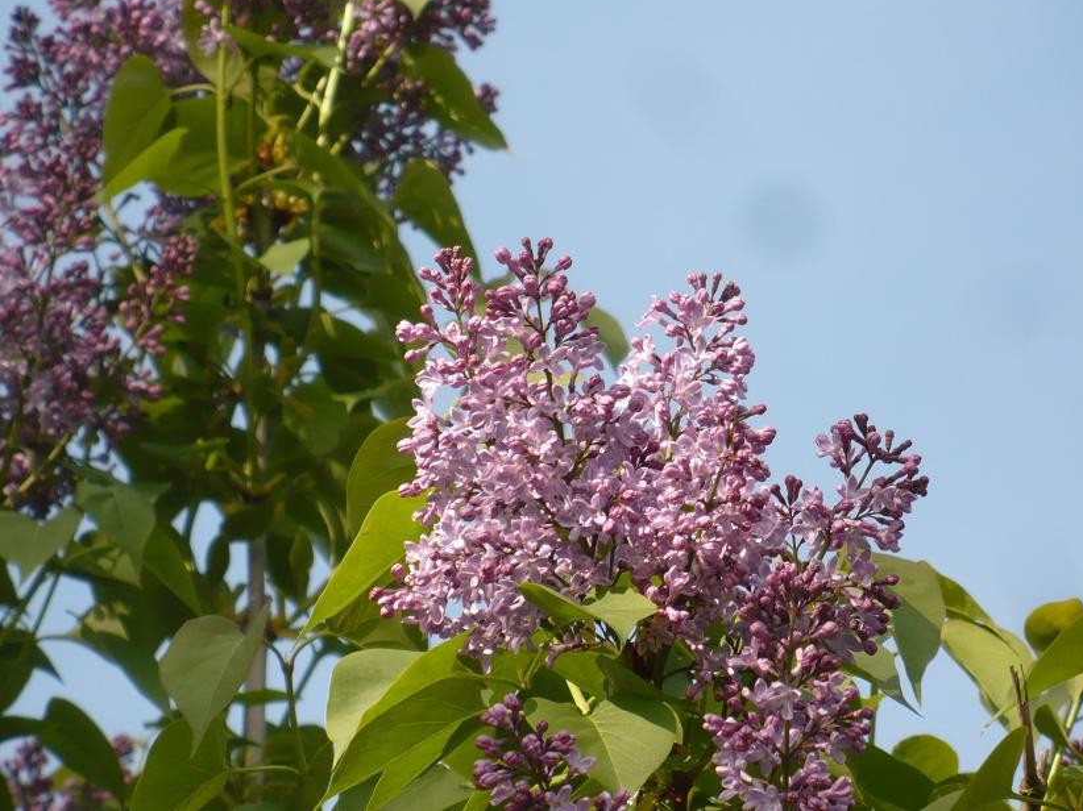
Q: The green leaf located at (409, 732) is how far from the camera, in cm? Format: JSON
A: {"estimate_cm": 75.4}
